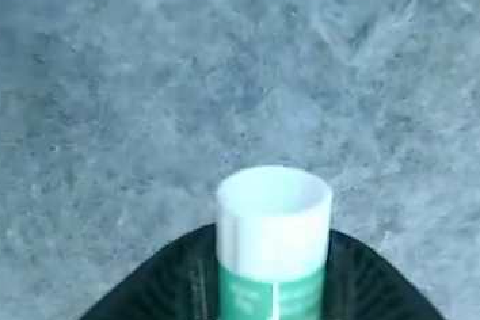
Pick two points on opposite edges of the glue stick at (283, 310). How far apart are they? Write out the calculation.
Actual size: about 1.9 cm
Edge pixels: (220, 310), (320, 310)
Size in the image = 320 - 220 = 100 px
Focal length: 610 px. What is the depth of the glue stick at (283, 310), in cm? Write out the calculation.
Depth = focal length * actual size / size in the image = 610 * 1.9 / 100 = 11.6 cm
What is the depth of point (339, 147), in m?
0.172
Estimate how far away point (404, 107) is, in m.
0.166
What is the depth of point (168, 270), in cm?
11.2
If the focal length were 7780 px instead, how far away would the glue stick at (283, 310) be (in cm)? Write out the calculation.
Depth = focal length * actual size / size in the image = 7780 * 1.9 / 100 = 147.8 cm
